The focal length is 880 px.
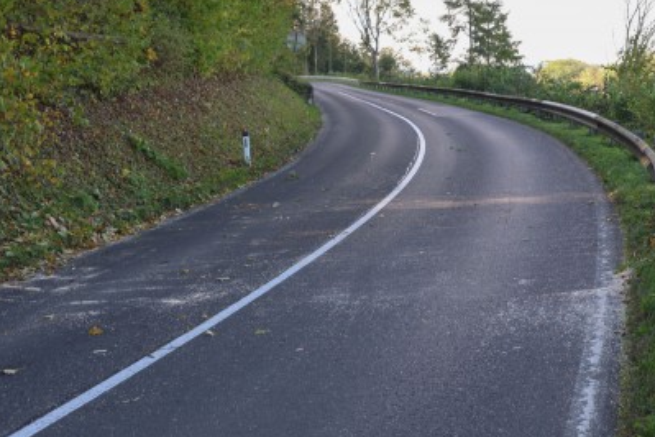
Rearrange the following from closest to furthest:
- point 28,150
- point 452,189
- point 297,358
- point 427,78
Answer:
point 297,358
point 28,150
point 452,189
point 427,78

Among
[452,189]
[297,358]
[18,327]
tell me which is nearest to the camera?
[297,358]

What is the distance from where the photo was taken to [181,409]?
18.6ft

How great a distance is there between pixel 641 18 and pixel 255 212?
38340 millimetres

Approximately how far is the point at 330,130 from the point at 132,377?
888 inches

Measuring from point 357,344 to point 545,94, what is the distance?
2570 centimetres

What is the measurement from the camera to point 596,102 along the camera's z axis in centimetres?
2526

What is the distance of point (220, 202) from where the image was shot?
1515 cm

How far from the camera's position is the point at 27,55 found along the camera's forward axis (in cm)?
1242

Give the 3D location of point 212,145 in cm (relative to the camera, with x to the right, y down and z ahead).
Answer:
(-247, -158, 1921)

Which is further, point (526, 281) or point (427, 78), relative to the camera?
point (427, 78)

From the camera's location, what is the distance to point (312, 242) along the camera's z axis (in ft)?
36.3

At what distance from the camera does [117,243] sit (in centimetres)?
1174

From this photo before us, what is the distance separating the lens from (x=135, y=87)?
17913mm

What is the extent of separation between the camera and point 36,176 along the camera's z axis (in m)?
12.7

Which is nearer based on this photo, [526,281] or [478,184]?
[526,281]

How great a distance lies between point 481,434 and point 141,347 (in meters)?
3.00

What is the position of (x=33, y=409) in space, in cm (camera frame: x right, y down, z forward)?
(-186, 121, 578)

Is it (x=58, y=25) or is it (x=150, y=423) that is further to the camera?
(x=58, y=25)

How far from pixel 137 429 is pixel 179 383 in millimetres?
773

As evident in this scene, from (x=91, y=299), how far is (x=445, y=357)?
380 centimetres

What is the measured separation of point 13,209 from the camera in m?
11.5

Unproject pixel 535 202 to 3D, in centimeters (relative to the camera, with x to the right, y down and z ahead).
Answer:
(311, -23, 1301)
